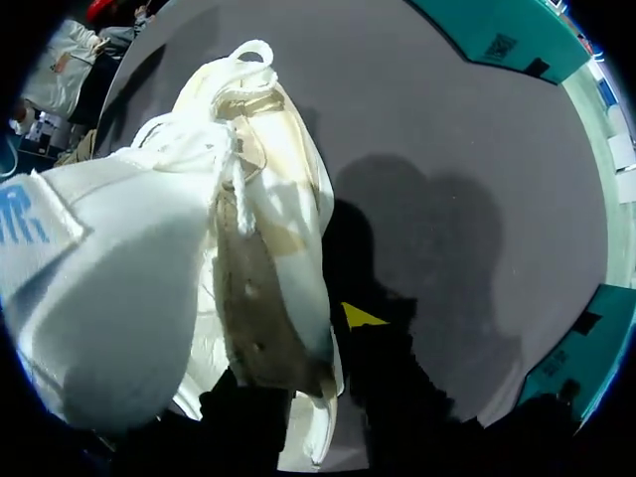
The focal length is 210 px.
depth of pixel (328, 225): 150 mm
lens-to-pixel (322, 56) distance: 155 mm
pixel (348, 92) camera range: 151 mm
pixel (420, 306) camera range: 142 mm
